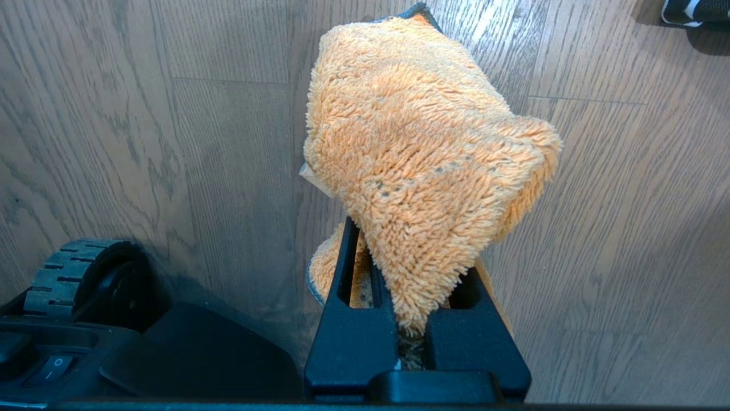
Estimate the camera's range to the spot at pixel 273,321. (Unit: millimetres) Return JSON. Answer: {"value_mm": 516}
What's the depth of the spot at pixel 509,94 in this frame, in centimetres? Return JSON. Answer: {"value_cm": 38.0}
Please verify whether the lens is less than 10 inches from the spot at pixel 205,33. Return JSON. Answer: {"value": false}
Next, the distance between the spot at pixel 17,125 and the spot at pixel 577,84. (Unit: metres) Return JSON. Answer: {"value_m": 0.609}
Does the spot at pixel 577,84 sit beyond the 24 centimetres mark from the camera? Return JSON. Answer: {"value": true}
